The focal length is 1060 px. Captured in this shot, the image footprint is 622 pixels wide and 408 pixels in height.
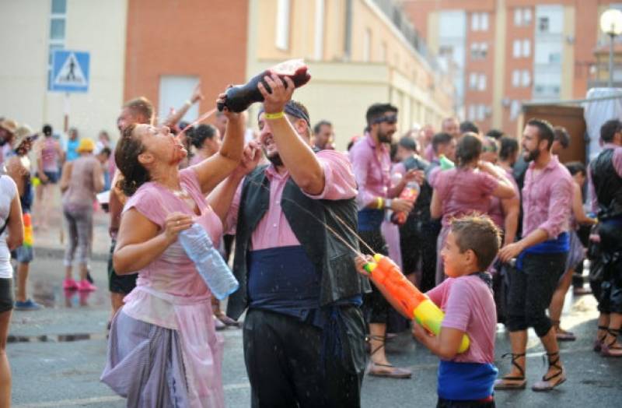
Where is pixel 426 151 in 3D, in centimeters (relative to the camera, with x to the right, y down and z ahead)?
(141, -64, 1292)

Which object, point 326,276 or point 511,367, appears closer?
point 326,276

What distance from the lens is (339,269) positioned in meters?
4.81

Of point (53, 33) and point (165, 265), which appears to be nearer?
point (165, 265)

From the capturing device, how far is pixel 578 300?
13633 millimetres

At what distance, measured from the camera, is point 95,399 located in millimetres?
7266

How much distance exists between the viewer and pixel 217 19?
29.9 m

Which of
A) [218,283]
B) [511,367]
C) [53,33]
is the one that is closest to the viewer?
[218,283]

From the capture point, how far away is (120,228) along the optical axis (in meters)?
4.83

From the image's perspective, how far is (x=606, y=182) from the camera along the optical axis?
9.54m

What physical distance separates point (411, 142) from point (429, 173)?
777 millimetres

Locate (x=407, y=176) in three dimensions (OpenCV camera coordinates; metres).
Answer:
(0.84, -0.24, 9.12)

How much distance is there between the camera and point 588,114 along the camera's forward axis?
51.3 ft

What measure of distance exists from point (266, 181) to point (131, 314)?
34.8 inches

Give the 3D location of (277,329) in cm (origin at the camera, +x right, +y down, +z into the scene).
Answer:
(-15, 58, 485)

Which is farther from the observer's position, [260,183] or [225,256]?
[225,256]

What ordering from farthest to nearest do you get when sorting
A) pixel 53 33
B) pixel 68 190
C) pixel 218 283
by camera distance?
pixel 53 33
pixel 68 190
pixel 218 283

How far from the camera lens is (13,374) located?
8055mm

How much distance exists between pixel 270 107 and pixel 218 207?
0.87 m

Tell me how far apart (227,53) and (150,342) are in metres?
25.7

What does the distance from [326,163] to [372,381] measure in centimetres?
375

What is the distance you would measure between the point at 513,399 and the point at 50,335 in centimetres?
450

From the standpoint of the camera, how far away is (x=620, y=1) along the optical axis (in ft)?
235
